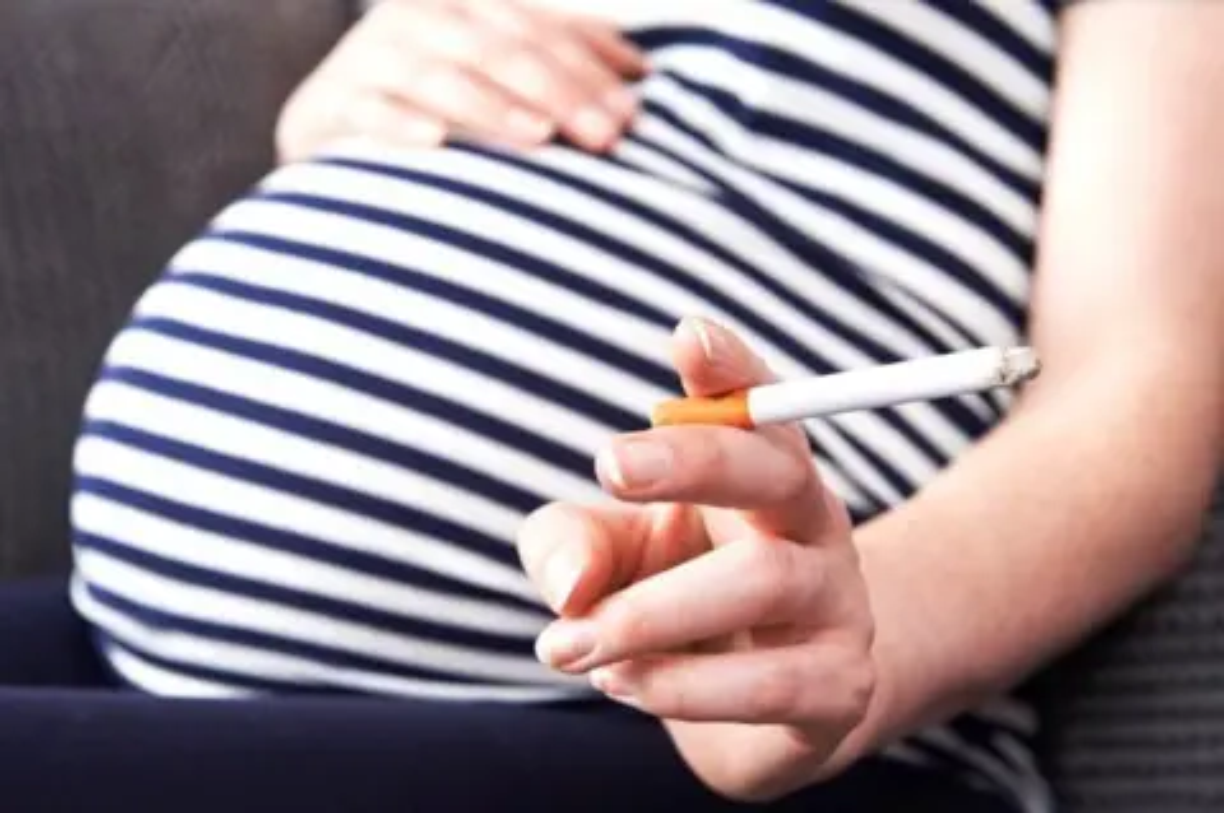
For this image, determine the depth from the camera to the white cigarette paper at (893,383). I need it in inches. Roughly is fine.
Close to 25 inches.
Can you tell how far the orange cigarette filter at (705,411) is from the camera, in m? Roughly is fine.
About 0.67 metres.
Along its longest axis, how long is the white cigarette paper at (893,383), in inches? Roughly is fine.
My estimate is 2 inches.
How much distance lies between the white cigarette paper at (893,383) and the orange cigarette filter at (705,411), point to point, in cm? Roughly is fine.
Just about 5 centimetres.
